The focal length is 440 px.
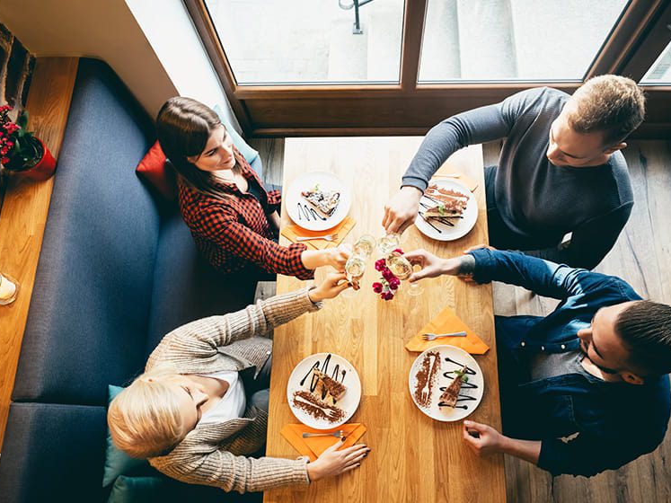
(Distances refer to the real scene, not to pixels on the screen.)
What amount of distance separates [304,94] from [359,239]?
4.56ft

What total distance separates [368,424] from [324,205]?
887 mm

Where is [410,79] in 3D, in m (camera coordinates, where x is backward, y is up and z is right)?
(-2.57, 1.02, 0.44)

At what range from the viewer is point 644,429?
1.42 meters

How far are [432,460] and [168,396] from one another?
0.95 m

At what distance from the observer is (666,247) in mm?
2649

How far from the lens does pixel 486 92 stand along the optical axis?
265 cm

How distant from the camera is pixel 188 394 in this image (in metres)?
1.54

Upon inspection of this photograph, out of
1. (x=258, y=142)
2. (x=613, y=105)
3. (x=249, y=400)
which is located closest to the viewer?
(x=613, y=105)

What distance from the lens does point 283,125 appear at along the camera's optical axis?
10.0ft

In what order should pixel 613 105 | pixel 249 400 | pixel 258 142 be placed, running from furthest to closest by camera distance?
pixel 258 142 > pixel 249 400 > pixel 613 105

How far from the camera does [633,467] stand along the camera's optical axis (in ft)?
7.52

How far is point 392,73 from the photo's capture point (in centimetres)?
264

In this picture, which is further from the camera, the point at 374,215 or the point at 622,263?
the point at 622,263

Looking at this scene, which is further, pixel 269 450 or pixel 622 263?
pixel 622 263

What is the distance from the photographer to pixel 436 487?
5.11ft

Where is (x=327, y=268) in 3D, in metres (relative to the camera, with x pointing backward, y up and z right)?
(-1.80, -0.07, -0.03)

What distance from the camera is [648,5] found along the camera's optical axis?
2.10m

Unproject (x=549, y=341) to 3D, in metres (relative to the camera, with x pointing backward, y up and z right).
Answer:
(-1.68, -0.35, 0.84)

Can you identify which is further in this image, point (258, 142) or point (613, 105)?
point (258, 142)

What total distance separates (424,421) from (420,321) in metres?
0.37

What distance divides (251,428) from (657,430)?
1.52 metres

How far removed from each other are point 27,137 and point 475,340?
199 centimetres
